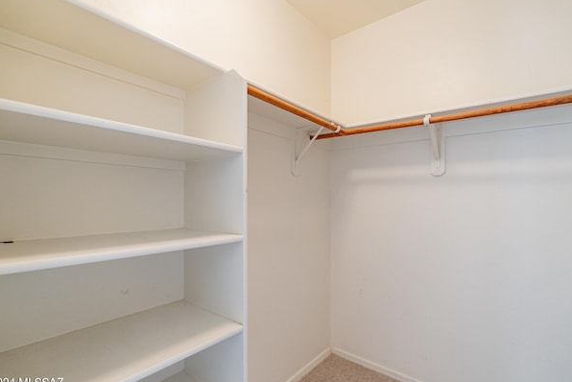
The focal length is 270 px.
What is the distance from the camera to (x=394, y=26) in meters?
1.86

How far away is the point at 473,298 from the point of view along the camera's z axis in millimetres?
1562

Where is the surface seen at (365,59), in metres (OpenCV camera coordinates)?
(0.59, -0.98, 1.99)

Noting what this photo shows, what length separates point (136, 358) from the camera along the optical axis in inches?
29.8

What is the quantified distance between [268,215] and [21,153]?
1.10 meters

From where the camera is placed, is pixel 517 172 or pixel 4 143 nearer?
pixel 4 143

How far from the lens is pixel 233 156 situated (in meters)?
1.01

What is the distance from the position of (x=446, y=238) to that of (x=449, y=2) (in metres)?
1.46

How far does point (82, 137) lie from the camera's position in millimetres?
772

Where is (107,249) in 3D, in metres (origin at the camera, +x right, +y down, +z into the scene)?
(-0.48, 0.15, 0.70)

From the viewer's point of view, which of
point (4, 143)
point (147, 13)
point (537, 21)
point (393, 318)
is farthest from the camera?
point (393, 318)

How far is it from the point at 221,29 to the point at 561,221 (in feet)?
6.51

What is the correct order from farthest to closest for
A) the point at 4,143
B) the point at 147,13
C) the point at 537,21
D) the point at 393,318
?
the point at 393,318, the point at 537,21, the point at 147,13, the point at 4,143

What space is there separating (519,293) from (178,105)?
6.56 ft

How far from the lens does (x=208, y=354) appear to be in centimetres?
105

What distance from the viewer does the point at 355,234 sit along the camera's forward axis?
200 cm

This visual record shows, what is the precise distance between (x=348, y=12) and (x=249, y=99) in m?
1.16

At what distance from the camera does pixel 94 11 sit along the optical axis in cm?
69

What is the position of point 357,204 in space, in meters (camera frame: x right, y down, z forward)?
(0.54, 0.11, 2.00)

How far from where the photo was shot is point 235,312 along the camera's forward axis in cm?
98

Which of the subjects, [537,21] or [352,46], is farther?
[352,46]

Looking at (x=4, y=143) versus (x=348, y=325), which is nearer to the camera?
(x=4, y=143)

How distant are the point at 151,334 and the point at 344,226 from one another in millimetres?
1497
